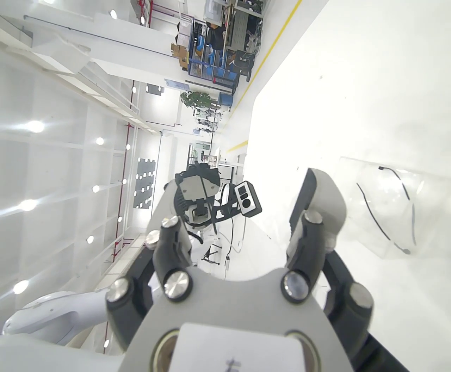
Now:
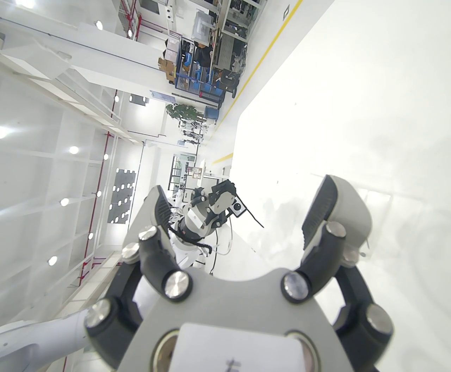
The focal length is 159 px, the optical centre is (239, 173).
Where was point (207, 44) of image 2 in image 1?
[219, 24]
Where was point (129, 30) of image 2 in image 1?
[142, 17]
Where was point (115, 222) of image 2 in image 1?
[139, 207]
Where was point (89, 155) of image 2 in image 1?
[113, 146]
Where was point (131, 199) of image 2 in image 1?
[152, 186]
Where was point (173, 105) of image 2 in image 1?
[187, 93]
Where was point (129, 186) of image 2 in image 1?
[150, 174]
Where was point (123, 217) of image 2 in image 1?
[147, 203]
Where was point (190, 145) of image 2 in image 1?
[204, 133]
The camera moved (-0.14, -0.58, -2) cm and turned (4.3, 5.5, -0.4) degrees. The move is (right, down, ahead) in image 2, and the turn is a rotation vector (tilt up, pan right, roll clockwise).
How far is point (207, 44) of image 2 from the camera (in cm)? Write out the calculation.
In image 1: (219, 24)
Lens distortion: small
With the camera's turn undone = (219, 24) rotated by (-4.3, -5.5, 0.4) degrees = (206, 43)
Disparity in x = 206 - 207 = -1 px, too small to triangulate
Depth by eye ~ 373.8 cm
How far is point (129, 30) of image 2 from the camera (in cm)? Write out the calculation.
In image 1: (142, 17)
Lens distortion: small
With the camera's turn undone = (142, 17) rotated by (-4.3, -5.5, 0.4) degrees = (129, 29)
Disparity in y = 29 - 30 = -1 px, too small to triangulate
Depth by eye ~ 540.2 cm
